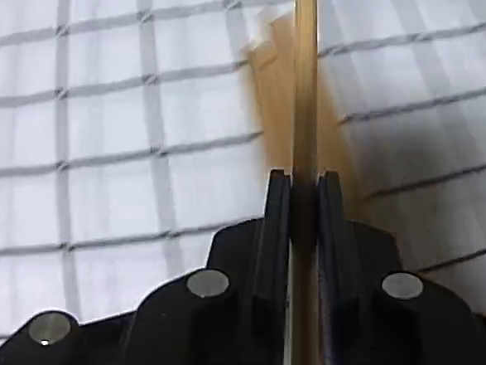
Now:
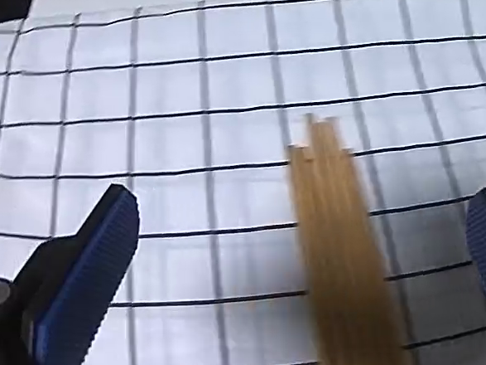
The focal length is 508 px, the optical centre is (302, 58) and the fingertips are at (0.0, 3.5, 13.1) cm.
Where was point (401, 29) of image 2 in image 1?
out of view
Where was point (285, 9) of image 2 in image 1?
out of view
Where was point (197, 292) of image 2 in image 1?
[143, 224]
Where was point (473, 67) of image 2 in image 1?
out of view
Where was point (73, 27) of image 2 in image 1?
out of view
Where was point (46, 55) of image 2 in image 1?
out of view
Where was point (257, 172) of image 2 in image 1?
[209, 80]
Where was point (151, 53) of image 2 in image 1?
out of view
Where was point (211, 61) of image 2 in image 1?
out of view
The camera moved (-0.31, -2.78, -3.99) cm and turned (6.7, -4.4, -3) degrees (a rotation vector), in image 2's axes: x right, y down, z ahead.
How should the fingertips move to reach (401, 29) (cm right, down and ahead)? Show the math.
In image 1: out of view, so can't triangulate
Depth ≈ 34.9 cm
Right of the camera = (x − centre x) × depth / focal length = (401 − 302) × 34.9 / 508 = 6.8 cm
Down from the camera = (y − centre y) × depth / focal length = (29 − 58) × 34.9 / 508 = -2.0 cm
Offset = (right, down, depth) − fingertips = (6.8, -2.0, 34.9) − (0.0, 3.5, 13.1) = (6.8, -5.5, 21.8) cm
Between the fingers? no
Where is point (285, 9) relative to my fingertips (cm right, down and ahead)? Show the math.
In image 1: out of view, so can't triangulate
Depth ≈ 34.9 cm
Right of the camera = (x − centre x) × depth / focal length = (285 − 302) × 34.9 / 508 = -1.2 cm
Down from the camera = (y − centre y) × depth / focal length = (9 − 58) × 34.9 / 508 = -3.4 cm
Offset = (right, down, depth) − fingertips = (-1.2, -3.4, 34.9) − (0.0, 3.5, 13.1) = (-1.2, -6.9, 21.8) cm
Between the fingers? no
